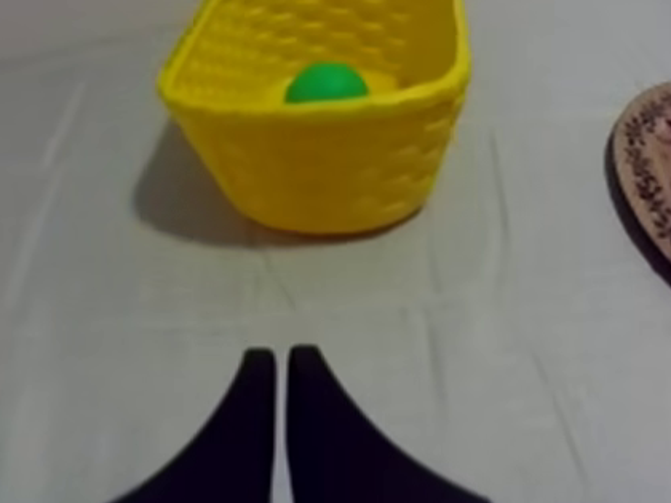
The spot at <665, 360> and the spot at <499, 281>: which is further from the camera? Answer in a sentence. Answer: Out of the spot at <665, 360> and the spot at <499, 281>, the one further from the camera is the spot at <499, 281>.
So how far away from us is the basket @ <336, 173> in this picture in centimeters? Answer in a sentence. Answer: The basket @ <336, 173> sits 35.6 cm from the camera.
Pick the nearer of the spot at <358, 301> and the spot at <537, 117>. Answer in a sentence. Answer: Comparing the spot at <358, 301> with the spot at <537, 117>, the nearer to the camera is the spot at <358, 301>.
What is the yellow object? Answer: basket
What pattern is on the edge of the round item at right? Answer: dark floral or leafy pattern
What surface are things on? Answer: They are on a pale, creased cloth-like surface.
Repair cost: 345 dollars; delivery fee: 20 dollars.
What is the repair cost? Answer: 345 dollars
